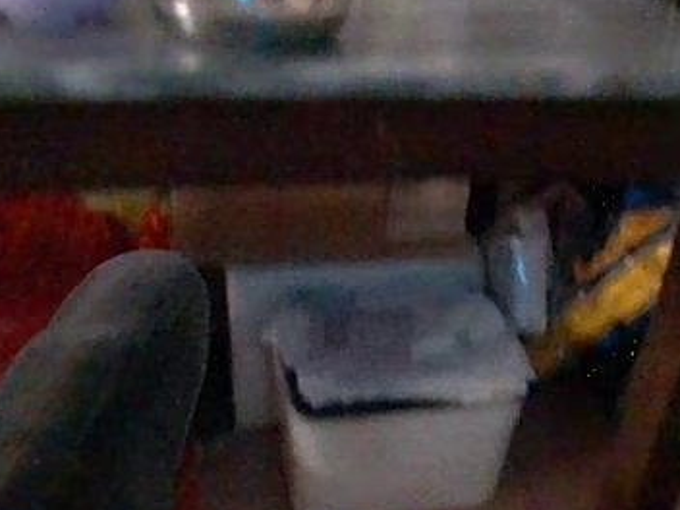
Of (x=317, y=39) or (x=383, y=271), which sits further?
(x=383, y=271)

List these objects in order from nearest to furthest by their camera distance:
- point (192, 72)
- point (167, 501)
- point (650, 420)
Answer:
point (167, 501) → point (192, 72) → point (650, 420)

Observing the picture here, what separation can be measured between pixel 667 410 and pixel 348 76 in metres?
0.517

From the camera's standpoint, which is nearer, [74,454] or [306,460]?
[74,454]

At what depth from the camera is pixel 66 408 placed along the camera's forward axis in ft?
0.231

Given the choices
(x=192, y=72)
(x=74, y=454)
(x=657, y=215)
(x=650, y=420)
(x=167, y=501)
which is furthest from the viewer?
(x=657, y=215)

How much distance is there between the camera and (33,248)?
81.9 cm

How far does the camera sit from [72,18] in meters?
0.580

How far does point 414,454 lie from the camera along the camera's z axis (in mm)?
1024

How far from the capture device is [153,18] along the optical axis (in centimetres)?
60.5

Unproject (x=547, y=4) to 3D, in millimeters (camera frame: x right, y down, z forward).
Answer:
(211, -253, 773)

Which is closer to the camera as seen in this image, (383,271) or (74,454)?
(74,454)

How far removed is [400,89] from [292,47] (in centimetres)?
8.5

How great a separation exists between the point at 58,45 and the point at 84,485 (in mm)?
520

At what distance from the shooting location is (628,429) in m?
0.860

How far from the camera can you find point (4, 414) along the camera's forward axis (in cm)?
7.0

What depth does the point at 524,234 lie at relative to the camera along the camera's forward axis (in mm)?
1153

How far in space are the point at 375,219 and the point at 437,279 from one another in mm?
127

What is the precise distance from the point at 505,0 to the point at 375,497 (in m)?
0.663

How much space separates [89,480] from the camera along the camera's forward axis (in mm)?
69

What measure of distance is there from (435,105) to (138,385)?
20.34 inches

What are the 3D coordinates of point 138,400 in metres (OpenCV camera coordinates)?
(-0.020, 0.014, 0.080)

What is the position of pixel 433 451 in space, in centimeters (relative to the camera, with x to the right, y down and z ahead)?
(12.6, 25.9, 102.4)
